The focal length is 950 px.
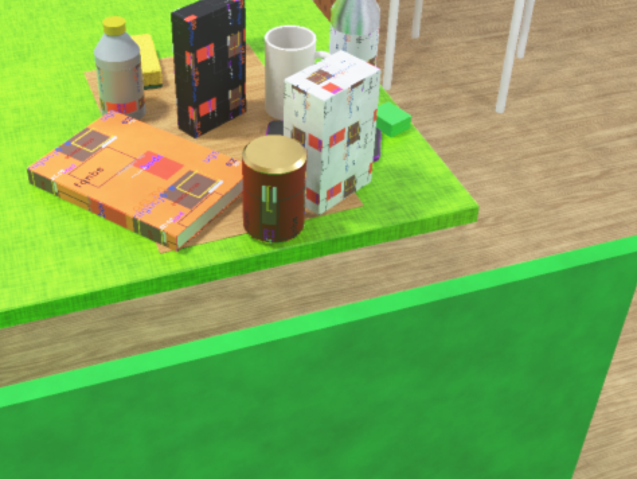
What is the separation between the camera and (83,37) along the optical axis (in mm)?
1488

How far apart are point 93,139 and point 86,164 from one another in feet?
0.19

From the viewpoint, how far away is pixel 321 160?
3.648 feet

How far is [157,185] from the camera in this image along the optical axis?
116.2 cm

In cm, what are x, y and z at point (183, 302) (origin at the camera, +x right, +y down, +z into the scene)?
(-33.9, 15.6, 237.5)

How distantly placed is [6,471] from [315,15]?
1.00 meters

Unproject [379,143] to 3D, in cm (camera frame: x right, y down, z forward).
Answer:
(8.2, -12.9, 127.5)

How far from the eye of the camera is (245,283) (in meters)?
2.44

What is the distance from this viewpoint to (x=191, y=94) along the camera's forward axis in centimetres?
123.6

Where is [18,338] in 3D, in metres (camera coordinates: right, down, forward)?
(-0.721, 0.237, 2.259)

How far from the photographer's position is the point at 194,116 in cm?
125.7

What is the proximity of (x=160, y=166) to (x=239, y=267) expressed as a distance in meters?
0.18

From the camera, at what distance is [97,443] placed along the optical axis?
80.4cm

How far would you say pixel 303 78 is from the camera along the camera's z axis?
109.1 centimetres

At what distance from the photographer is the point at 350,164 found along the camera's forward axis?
1164 millimetres

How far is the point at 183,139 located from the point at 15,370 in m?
1.16
